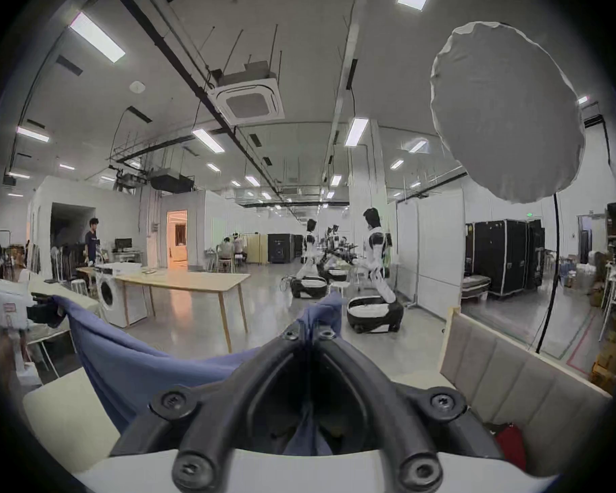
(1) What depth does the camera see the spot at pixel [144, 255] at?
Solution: Roughly 562.7 centimeters.
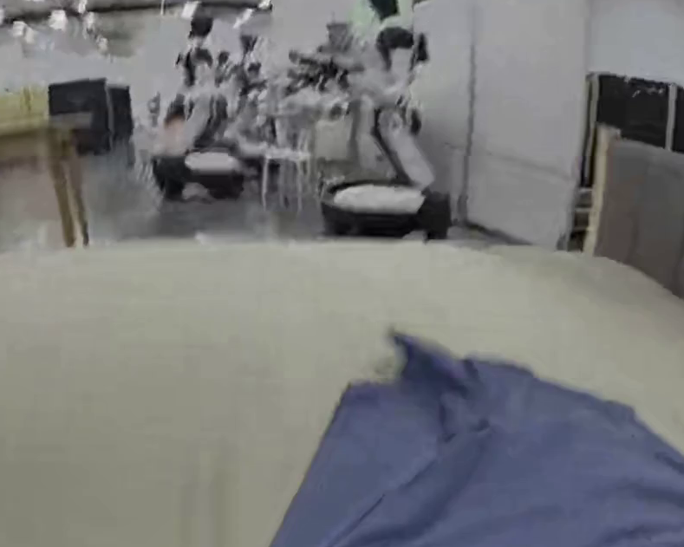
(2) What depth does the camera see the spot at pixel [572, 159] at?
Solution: Roughly 278.8 centimeters.
